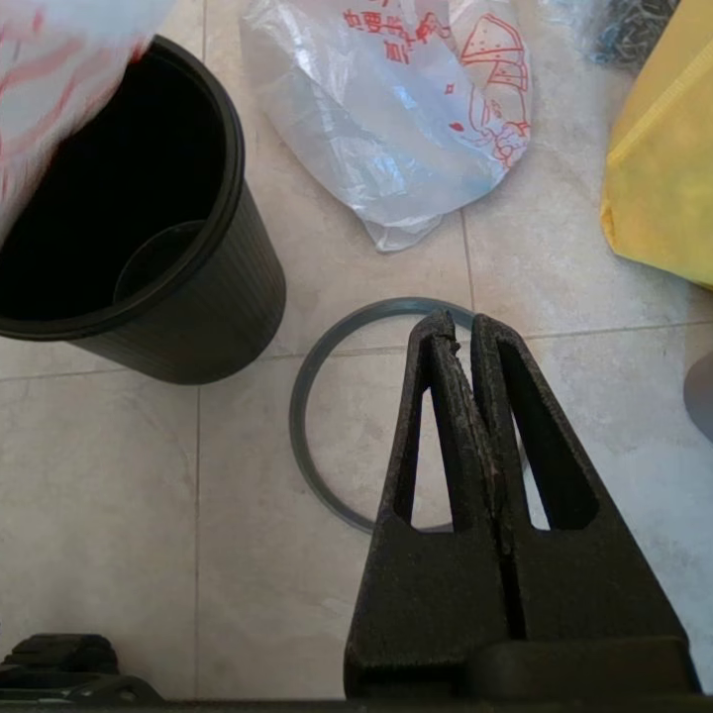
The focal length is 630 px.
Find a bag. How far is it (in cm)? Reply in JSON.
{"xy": [391, 77], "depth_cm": 58.1}
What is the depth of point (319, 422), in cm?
64.6
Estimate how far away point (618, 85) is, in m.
0.725
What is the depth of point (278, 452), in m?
0.640
